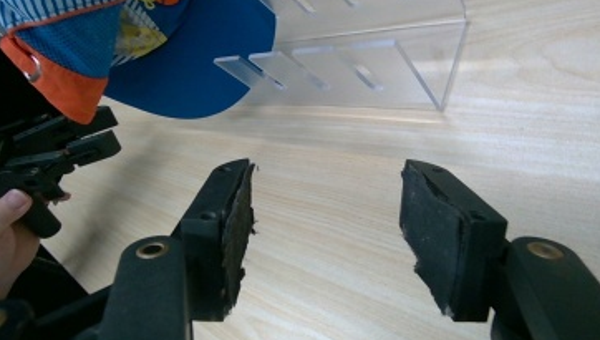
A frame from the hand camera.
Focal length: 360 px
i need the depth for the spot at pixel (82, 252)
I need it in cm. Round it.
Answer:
42
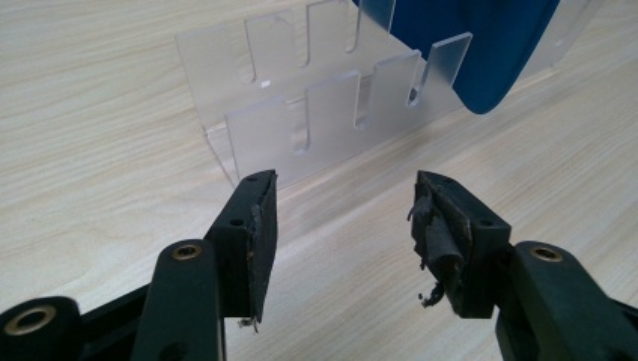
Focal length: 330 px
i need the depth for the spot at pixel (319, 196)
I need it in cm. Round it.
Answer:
19
